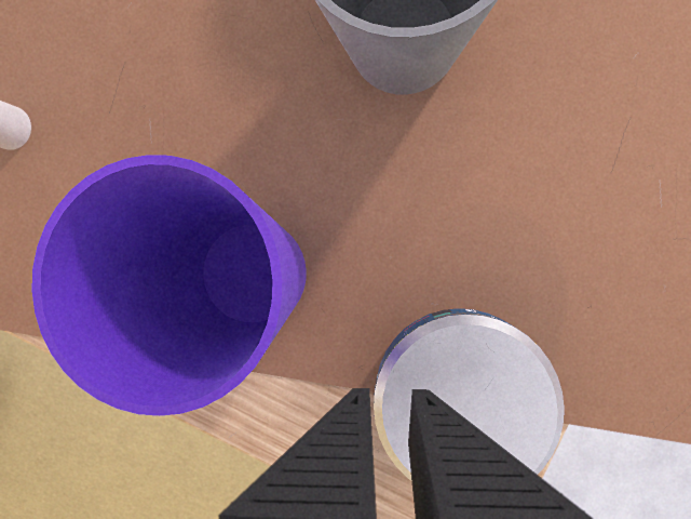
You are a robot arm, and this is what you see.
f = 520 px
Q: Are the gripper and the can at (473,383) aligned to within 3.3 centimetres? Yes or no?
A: no
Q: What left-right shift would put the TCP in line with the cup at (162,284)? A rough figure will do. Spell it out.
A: left: ten centimetres
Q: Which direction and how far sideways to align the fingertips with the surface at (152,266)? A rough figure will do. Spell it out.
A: left: ten centimetres
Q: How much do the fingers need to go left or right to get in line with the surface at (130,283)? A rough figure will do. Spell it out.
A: left: ten centimetres
